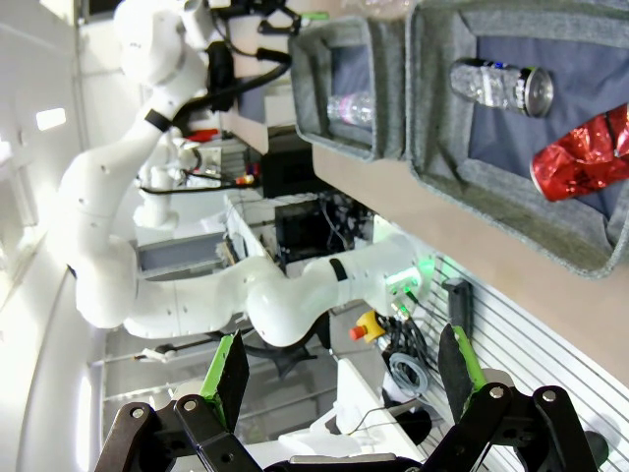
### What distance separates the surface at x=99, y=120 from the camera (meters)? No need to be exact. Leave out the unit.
4.00

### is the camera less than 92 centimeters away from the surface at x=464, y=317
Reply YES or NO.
YES

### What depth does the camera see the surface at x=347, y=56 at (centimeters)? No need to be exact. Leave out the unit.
62

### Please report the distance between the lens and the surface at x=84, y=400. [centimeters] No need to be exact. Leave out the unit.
257

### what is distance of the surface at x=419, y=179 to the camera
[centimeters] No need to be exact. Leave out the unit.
41

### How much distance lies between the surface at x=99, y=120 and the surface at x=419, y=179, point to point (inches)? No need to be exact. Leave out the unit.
193

